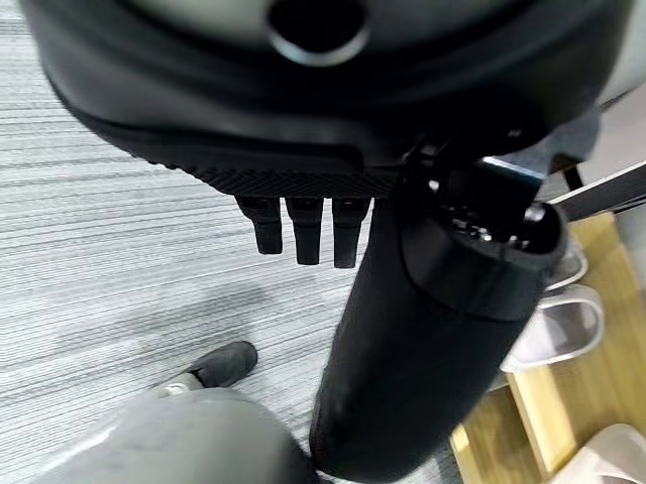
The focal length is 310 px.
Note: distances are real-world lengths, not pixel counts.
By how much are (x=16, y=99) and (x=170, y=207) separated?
0.935 feet

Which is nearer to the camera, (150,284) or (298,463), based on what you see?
(298,463)

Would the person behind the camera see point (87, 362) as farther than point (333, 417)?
Yes

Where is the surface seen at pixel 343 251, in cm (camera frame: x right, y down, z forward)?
(0.3, -0.2, 17.3)

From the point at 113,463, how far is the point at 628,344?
0.64 meters

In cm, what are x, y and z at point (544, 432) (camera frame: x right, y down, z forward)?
(27.2, 23.3, 39.8)

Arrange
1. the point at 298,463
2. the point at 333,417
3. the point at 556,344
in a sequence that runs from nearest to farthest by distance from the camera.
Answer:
1. the point at 333,417
2. the point at 298,463
3. the point at 556,344

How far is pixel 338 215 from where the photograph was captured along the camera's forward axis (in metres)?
0.14

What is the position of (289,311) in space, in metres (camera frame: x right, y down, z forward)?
(-0.092, 0.107, 0.579)

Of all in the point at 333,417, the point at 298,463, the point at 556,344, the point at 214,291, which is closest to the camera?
the point at 333,417

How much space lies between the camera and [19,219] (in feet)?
1.50

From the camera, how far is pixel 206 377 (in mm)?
457

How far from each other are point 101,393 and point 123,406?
0.125 ft

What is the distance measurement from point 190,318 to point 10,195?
32.5 centimetres

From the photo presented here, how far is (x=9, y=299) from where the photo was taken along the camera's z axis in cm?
44.0

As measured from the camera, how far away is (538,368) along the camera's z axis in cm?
41.7

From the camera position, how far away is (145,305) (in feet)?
1.64

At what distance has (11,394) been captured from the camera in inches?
16.73

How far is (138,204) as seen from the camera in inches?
20.33

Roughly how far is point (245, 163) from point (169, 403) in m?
0.09

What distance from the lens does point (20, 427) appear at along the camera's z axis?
0.42 m

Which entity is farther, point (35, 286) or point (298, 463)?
point (35, 286)

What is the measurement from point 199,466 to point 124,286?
0.52 m
